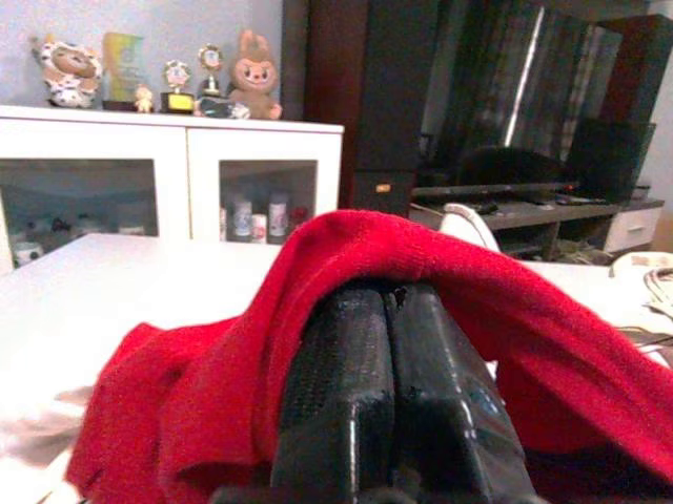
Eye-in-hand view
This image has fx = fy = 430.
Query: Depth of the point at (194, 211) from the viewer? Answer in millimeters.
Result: Roughly 912 millimeters.
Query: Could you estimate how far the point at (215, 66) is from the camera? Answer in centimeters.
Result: Roughly 113.9 centimeters.
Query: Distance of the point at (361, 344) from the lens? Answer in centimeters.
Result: Roughly 6.4 centimeters.
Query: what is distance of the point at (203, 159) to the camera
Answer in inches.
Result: Roughly 34.9 inches.
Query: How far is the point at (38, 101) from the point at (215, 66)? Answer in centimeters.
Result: Roughly 42.3 centimeters.
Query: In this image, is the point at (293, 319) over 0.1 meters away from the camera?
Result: No.
